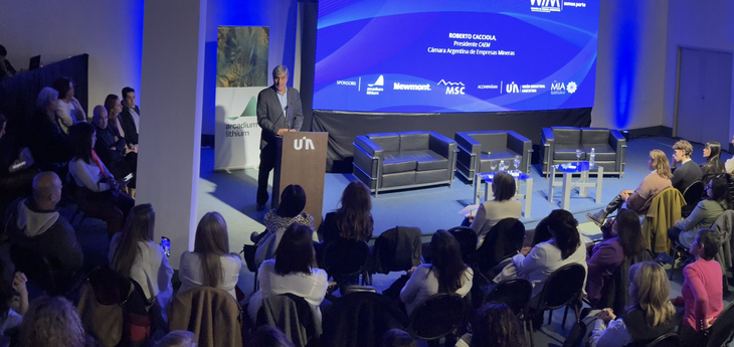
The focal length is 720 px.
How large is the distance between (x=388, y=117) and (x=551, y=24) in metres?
2.91

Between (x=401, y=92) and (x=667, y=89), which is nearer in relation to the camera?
(x=401, y=92)

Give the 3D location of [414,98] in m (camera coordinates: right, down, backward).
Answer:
(0.67, -1.06, -10.05)

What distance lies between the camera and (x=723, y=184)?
6238mm

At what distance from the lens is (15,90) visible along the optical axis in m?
7.33

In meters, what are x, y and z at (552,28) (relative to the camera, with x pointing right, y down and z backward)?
(2.77, -2.16, -10.69)

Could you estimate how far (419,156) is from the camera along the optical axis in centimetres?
922

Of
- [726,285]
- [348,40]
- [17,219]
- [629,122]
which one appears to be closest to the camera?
[17,219]

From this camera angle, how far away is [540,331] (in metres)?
5.47

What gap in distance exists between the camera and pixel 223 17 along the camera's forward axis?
910 cm

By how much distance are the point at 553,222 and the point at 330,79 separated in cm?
507

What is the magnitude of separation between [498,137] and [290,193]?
5.44 meters

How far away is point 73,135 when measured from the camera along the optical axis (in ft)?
19.5

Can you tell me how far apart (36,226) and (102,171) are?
4.96ft

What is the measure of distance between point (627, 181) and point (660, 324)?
618cm

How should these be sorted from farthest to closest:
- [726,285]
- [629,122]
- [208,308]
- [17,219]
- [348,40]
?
[629,122]
[348,40]
[726,285]
[17,219]
[208,308]

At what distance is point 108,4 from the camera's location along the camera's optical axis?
964cm

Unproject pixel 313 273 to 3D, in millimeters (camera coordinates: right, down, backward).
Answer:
(-323, 598, -4305)

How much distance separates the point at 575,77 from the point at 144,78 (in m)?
7.51

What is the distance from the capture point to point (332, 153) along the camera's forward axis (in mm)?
9734

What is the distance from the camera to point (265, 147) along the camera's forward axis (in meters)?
7.66

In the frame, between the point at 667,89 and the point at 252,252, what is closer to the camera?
the point at 252,252

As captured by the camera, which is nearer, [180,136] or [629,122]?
[180,136]
